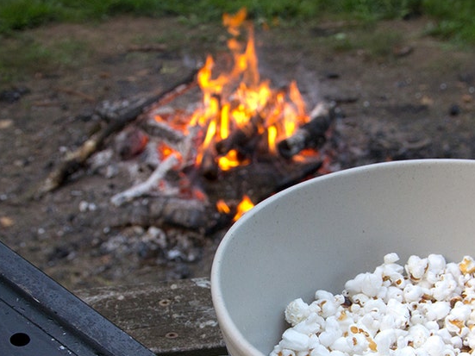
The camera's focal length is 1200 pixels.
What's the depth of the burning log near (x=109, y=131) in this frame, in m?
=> 2.74m
